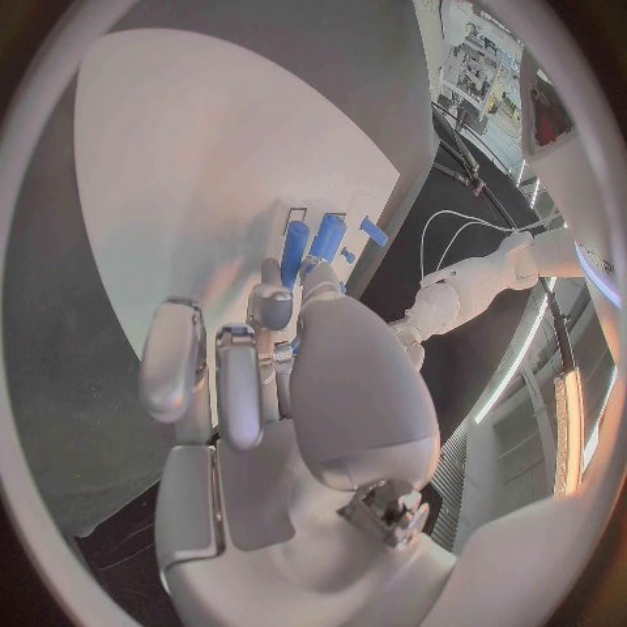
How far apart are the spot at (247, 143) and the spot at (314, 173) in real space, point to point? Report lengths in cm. Approximately 6.4 cm
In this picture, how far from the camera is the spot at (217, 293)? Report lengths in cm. Approximately 12.1 cm
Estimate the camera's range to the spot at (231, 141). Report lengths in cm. Approximately 6.7 cm
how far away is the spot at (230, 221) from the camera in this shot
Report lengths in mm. Approximately 96 mm
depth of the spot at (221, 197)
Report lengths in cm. Approximately 8.2 cm
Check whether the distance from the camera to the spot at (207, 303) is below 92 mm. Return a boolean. False
